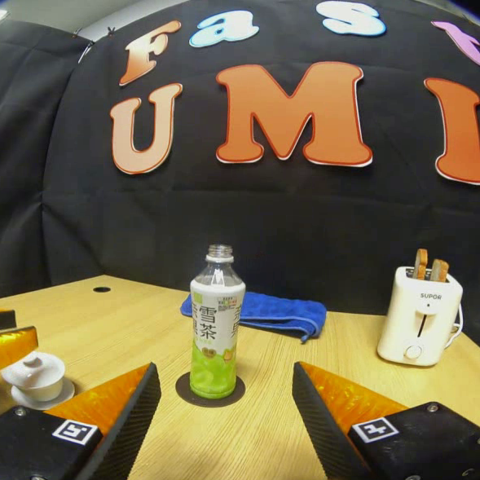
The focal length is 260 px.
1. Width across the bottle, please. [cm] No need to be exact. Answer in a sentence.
The bottle is approximately 5 cm in width.
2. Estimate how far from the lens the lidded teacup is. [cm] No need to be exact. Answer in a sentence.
Seen from the camera, the lidded teacup lies at a depth of 20 cm.
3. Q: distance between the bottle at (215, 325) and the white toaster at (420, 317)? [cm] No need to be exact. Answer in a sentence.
The straight-line distance between the bottle and the white toaster is 30 cm.
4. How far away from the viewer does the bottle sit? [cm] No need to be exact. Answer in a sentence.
The bottle is at a depth of 25 cm.
